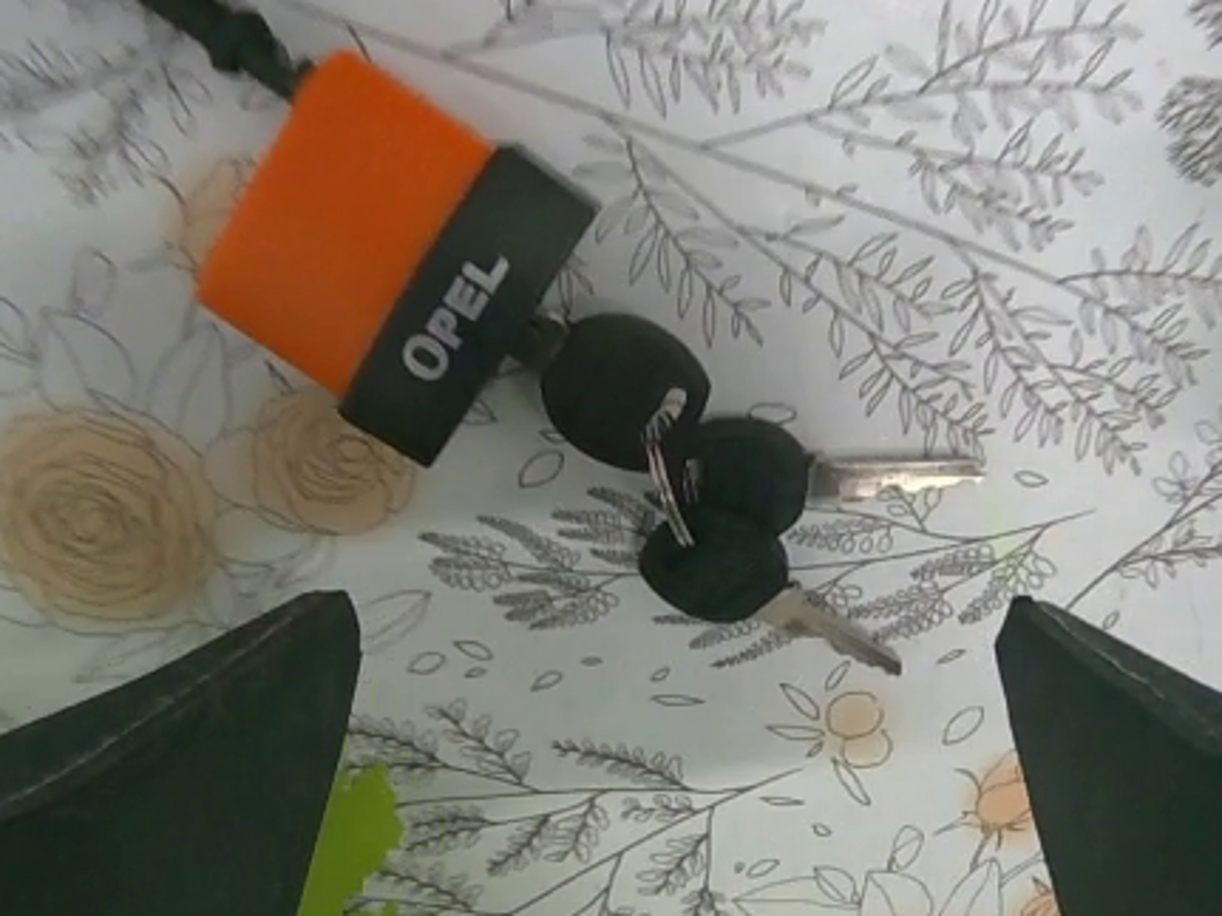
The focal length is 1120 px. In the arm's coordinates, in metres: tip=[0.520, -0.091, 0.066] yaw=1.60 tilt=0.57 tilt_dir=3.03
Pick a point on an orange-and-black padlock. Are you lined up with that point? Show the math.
Orange-and-black padlock: pixel (392, 250)
Spot straight below the gripper: (662, 532)
Gap right in the picture: about -0.039 m
Gap up in the picture: about 0.047 m
Picture right, in the arm's axes = (cos(yaw), sin(yaw)) = (cos(1.60), sin(1.60)) = (-0.029, 1.000)
Picture up, in the arm's axes = (-sin(yaw), cos(yaw)) = (-1.000, -0.029)
Move = gap right * picture right + gap up * picture up = -0.039 * (-0.029, 1.000) + 0.047 * (-1.000, -0.029) = (-0.046, -0.040) m
Goal = tip + move = (0.520, -0.091) + (-0.046, -0.040) = (0.474, -0.131) m
Distance to move = sqrt((-0.046)^2 + (-0.040)^2) = 0.061 m
Lined up (within 0.02 m)? 0.061 >= 0.02, so no
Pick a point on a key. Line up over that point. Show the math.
Key: pixel (732, 577)
Spot straight below the gripper: (662, 532)
Gap right in the picture: about 0.011 m
Gap up in the picture: about -0.007 m
Picture right, in the arm's axes = (cos(yaw), sin(yaw)) = (cos(1.60), sin(1.60)) = (-0.029, 1.000)
Picture up, in the arm's axes = (-sin(yaw), cos(yaw)) = (-1.000, -0.029)
Move = gap right * picture right + gap up * picture up = 0.011 * (-0.029, 1.000) + (-0.007) * (-1.000, -0.029) = (0.007, 0.011) m
Goal = tip + move = (0.520, -0.091) + (0.007, 0.011) = (0.527, -0.080) m
Distance to move = sqrt(0.007^2 + 0.011^2) = 0.013 m
Lined up already (within 0.02 m)? 0.013 < 0.02, so yes
